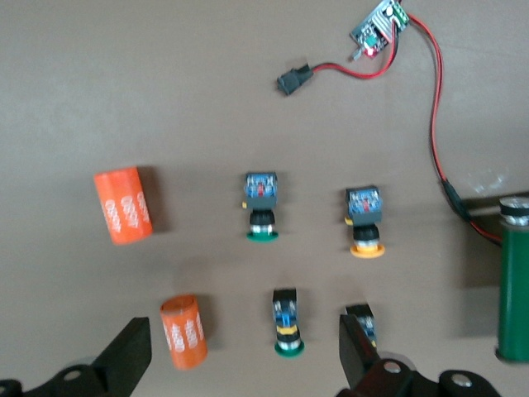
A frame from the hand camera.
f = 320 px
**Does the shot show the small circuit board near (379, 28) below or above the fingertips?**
In the shot, the small circuit board near (379, 28) is above the fingertips.

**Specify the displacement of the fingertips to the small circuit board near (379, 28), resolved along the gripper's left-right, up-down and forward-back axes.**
Shift 0.125 meters right, 0.224 meters up and 0.180 meters forward.

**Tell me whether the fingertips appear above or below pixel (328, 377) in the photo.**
In the photo, the fingertips are above pixel (328, 377).

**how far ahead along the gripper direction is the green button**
About 0.211 meters, forward only.

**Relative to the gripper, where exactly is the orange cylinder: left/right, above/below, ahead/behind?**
0.091 meters left, 0.114 meters down and 0.213 meters forward to get there.

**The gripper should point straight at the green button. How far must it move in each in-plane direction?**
Move 0.034 meters right and 0.102 meters down to align with the green button.

